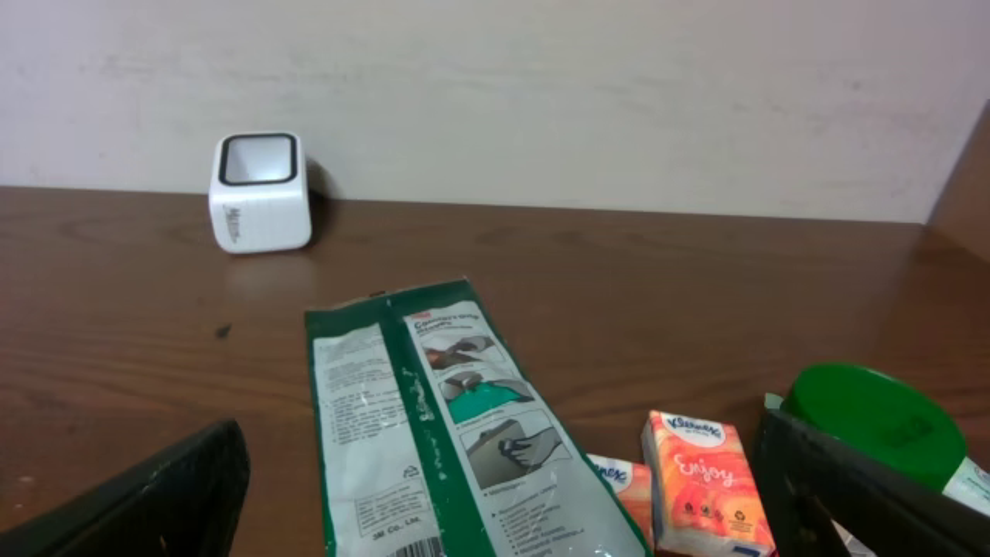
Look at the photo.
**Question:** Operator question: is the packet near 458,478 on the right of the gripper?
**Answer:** No

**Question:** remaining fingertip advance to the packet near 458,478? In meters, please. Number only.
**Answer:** 0.115

